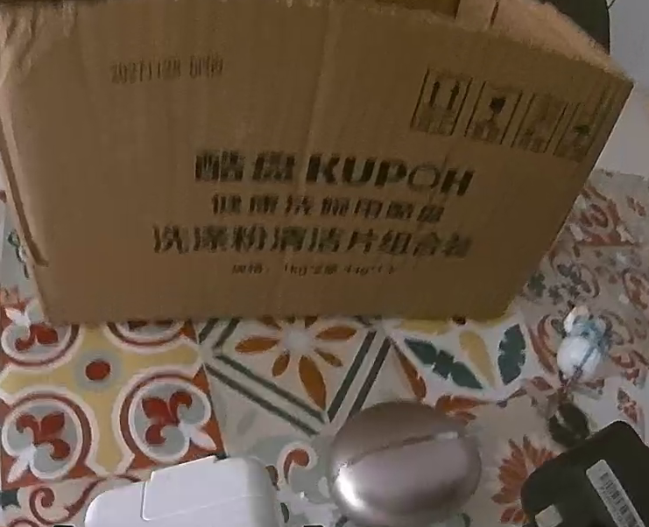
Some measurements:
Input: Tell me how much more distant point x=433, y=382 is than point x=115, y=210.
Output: 67 mm.
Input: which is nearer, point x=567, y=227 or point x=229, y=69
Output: Point x=229, y=69.
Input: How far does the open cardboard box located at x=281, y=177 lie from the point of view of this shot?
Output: 188 mm.
